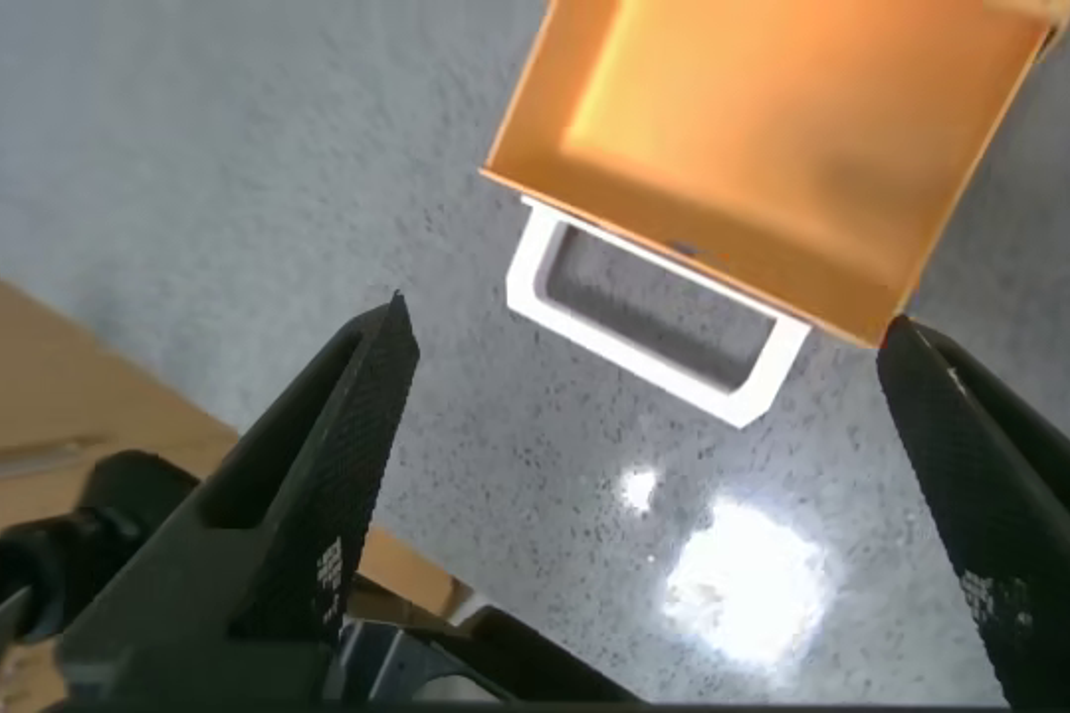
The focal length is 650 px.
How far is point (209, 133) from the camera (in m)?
0.45
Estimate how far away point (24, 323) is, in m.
0.92
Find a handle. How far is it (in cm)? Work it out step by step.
Location: (736, 405)
Opposite edges: (518, 249), (782, 380)
Apparent span = √((782 - 518)² + (380 - 249)²) = 295 px
Actual span ≈ 14.5 cm
Depth = focal length × actual span / apparent span = 650 × 14.5 / 295 = 31.9 cm
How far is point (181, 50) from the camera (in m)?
0.46
